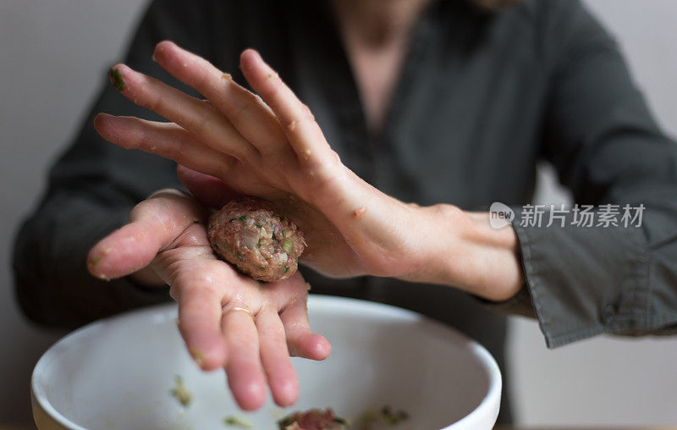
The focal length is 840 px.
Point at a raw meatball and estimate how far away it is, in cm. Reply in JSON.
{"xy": [255, 239], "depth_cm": 39.3}
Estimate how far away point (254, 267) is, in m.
0.39
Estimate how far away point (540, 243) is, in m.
0.47
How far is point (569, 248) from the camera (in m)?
0.48
